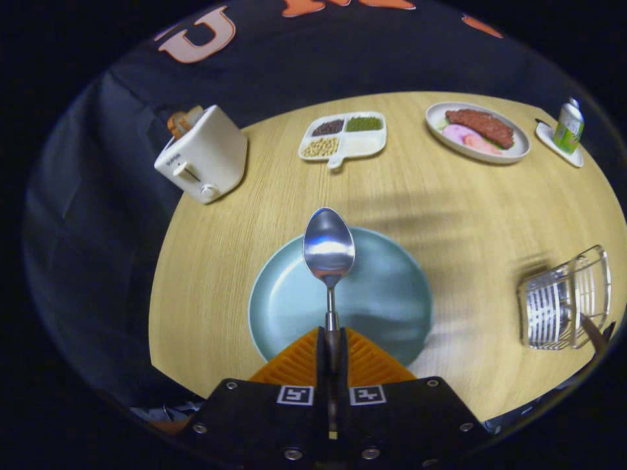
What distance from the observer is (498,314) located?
15.6cm

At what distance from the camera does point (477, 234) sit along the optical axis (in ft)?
0.680

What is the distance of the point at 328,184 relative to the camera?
0.336 m

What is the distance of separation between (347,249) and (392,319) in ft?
0.366

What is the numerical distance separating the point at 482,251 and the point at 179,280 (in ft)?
1.725

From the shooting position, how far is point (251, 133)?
0.563 meters

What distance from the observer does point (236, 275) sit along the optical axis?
321 mm

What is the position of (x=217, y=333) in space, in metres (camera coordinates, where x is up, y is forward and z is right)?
(-0.177, 0.286, -0.158)

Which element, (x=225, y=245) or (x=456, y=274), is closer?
(x=456, y=274)

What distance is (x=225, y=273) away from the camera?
0.332m

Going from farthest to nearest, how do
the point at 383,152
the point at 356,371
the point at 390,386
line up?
the point at 383,152, the point at 356,371, the point at 390,386

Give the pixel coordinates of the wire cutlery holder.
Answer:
(562, 300)

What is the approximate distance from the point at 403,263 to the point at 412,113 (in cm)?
38.7

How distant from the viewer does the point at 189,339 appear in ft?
0.999

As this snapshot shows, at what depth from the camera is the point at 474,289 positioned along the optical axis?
183mm

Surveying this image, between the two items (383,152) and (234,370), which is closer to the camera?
(234,370)

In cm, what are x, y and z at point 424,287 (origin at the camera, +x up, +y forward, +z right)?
(-6.0, 18.9, 11.1)

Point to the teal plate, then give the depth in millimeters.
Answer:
(379, 307), 213 millimeters

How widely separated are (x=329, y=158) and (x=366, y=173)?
7.1 centimetres
